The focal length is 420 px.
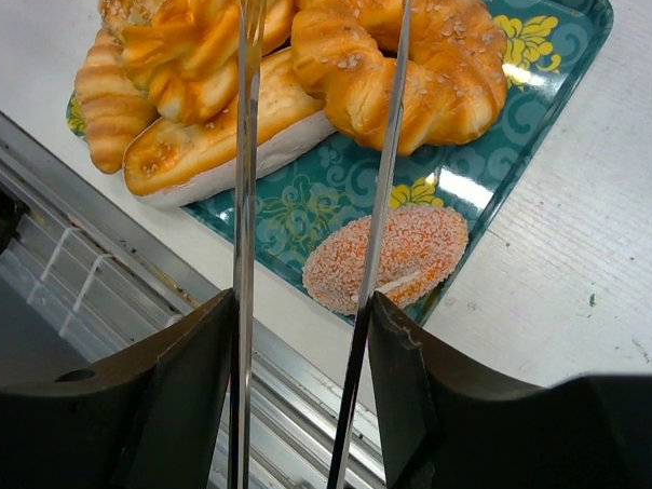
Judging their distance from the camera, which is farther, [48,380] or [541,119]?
[48,380]

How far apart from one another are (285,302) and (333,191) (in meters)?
0.095

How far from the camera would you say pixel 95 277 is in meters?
0.401

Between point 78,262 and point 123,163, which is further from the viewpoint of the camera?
point 78,262

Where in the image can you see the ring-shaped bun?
(428, 63)

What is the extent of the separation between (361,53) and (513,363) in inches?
8.72

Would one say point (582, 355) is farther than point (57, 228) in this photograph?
No

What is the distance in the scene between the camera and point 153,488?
0.250 ft

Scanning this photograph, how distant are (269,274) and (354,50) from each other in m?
0.177

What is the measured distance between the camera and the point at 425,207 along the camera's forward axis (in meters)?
0.270

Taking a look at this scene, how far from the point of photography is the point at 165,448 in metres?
0.079

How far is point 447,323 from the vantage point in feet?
0.978

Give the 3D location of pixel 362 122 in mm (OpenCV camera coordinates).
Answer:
(21, -71, 248)

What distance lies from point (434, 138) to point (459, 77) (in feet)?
0.124

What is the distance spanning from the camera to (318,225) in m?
0.326

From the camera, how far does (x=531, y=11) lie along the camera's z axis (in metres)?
0.288

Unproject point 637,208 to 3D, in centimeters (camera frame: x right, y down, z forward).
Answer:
(19.6, -2.2, 26.7)

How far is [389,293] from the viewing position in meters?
0.264
